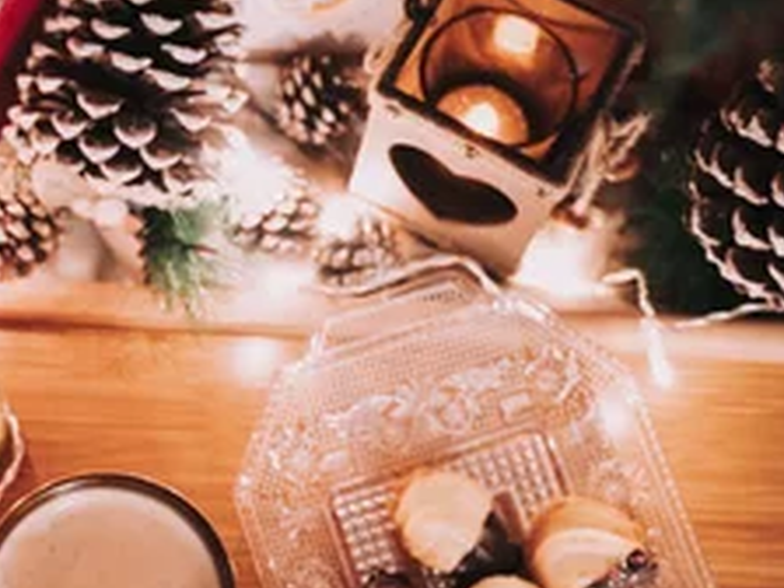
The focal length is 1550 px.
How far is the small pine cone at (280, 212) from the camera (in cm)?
91.5
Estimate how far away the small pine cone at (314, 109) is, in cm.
94.6
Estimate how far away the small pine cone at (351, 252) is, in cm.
90.1
